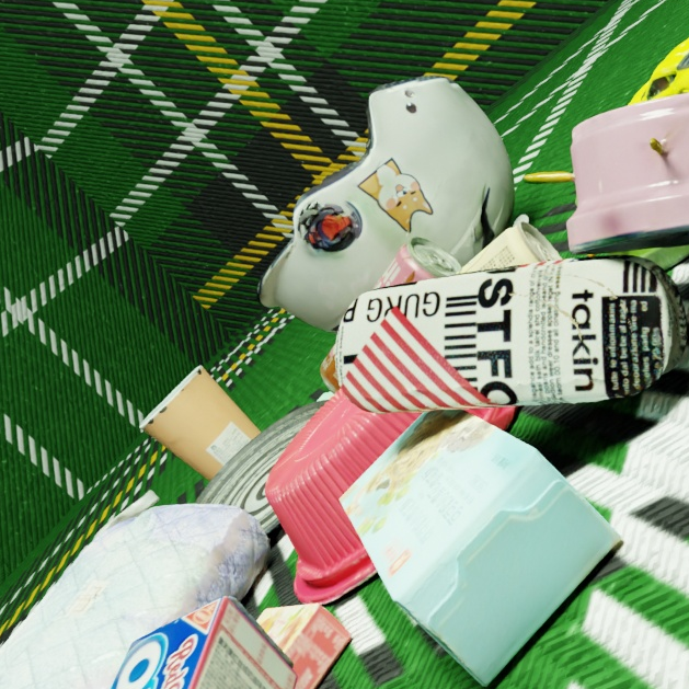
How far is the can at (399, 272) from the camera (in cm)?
84.4
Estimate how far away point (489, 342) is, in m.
0.44
